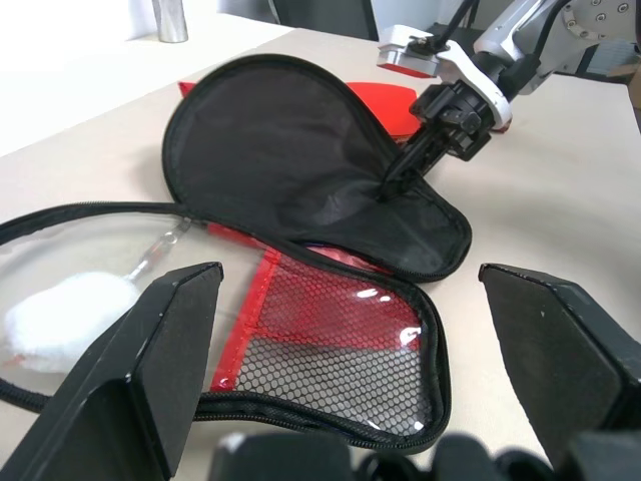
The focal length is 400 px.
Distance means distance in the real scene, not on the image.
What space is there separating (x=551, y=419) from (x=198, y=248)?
0.808 feet

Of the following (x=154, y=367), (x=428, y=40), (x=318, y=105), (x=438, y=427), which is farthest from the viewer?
(x=318, y=105)

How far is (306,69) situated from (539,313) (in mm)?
325

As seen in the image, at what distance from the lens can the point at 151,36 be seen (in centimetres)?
68.5

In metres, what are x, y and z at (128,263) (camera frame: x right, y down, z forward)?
(-0.130, 0.014, 0.266)

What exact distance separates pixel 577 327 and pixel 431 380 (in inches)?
6.10

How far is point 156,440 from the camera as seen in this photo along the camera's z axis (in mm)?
64

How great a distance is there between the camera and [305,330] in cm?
22.8

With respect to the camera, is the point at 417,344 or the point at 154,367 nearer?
the point at 154,367

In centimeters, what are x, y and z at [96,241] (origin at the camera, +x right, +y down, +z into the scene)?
(-15.9, -0.1, 27.9)

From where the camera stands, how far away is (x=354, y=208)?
1.073ft

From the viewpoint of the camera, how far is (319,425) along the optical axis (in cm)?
18.0

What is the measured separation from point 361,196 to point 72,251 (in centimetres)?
22.1

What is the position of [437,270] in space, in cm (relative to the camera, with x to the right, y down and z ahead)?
(8.1, 1.9, 27.6)

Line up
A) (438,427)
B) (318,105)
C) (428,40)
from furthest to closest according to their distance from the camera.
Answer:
(318,105), (428,40), (438,427)

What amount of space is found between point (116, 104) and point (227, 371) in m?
0.402

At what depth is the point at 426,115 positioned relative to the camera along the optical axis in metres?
0.295

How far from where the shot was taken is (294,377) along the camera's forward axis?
0.202m

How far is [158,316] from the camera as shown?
0.224 ft

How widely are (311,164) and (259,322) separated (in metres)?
0.171

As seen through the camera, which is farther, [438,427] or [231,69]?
[231,69]

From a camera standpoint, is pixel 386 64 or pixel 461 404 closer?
pixel 461 404

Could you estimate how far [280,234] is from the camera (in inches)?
11.00
